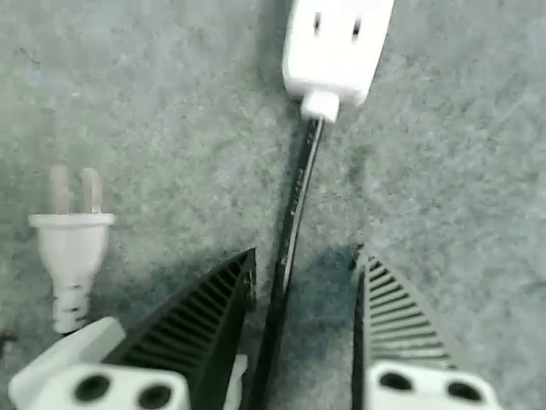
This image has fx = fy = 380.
Length of the straight line joining the surface at <309, 371> and the surface at <350, 367>? (in metres)
=> 0.013
For this image, determine the depth of the loose plug at <72, 244>. (in metres)
=> 0.120
How far does the surface at <422, 132> lie from the point of view of this shot? (in metres)
=> 0.124
If I'm looking through this camera, how far away is the outlet socket at <336, 43>? (in metres)
=> 0.119
What is the distance between the camera and the surface at <309, 371>? (in metres)
=> 0.120
Is the surface at <323, 248> at a shallower depth than the surface at <142, 376>? Yes or no?
=> no
